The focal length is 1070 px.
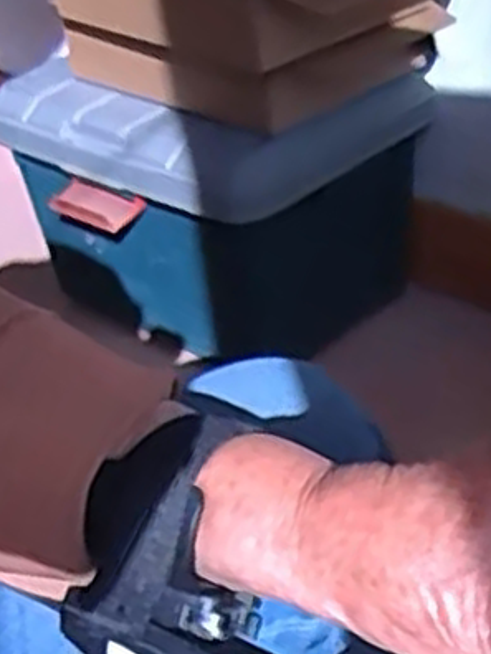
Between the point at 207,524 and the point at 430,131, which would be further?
the point at 430,131

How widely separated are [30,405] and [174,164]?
0.871m

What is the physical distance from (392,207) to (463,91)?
204 millimetres

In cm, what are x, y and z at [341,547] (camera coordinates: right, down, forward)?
(2.4, 5.6, 27.0)

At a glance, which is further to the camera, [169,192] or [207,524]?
[169,192]

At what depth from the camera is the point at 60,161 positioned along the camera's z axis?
129.7 centimetres

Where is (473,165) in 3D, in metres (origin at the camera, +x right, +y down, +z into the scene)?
(0.289, -0.205, 1.339)

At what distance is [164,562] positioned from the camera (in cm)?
29.2

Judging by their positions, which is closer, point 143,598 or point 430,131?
point 143,598

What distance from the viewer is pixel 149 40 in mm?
1167

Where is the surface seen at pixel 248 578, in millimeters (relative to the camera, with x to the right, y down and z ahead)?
(1, 67, 284)

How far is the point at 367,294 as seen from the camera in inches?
59.09

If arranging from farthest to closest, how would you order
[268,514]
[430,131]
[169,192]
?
[430,131] > [169,192] > [268,514]

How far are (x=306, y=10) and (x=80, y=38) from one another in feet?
1.407

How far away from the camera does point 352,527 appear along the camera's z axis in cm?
27.0

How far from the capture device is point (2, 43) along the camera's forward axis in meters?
1.981

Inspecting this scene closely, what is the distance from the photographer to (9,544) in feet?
1.100

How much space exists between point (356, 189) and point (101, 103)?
1.219ft

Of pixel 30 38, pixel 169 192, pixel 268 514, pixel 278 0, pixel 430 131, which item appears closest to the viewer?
pixel 268 514

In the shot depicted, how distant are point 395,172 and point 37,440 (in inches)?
45.18

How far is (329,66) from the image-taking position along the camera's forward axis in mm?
1097

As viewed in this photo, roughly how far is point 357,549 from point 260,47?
0.837 m

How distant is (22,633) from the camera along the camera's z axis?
18.39 inches
